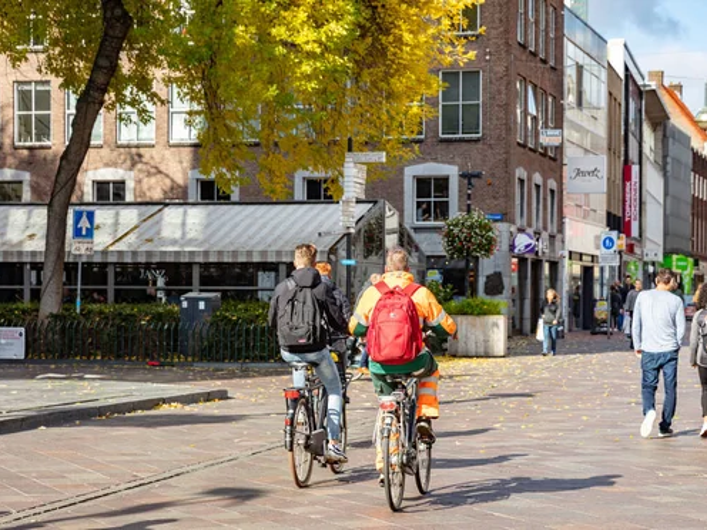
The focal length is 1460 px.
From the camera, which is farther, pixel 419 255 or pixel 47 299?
pixel 419 255

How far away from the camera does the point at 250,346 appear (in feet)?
83.2

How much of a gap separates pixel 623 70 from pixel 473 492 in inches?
2245

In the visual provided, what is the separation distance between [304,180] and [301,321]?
109 ft

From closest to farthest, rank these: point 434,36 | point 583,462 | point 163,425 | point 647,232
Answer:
1. point 583,462
2. point 163,425
3. point 434,36
4. point 647,232

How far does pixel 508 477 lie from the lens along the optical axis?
1116 centimetres

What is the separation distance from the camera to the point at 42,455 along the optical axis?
12384 mm

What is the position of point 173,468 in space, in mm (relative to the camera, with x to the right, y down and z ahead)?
(-1446, 1629, 11746)

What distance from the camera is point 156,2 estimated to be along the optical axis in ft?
88.4

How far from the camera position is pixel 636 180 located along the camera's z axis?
220ft

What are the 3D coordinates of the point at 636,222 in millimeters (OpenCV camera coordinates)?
(13419, -1995, 69088)

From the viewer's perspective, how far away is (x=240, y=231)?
108 feet

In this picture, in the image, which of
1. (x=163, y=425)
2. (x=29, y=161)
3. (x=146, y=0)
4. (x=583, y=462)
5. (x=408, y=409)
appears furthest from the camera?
(x=29, y=161)

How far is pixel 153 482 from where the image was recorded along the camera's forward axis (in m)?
10.9

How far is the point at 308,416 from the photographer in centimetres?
1063

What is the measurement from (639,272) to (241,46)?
48.4m

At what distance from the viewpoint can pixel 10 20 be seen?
26.7 metres

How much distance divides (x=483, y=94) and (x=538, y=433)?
29160 millimetres

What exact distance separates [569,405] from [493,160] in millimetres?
24918

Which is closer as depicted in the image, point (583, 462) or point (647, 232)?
point (583, 462)

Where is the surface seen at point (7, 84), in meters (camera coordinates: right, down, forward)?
(-10.39, -5.42, 44.13)

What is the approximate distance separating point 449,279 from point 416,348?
110ft

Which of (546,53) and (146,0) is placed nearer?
(146,0)
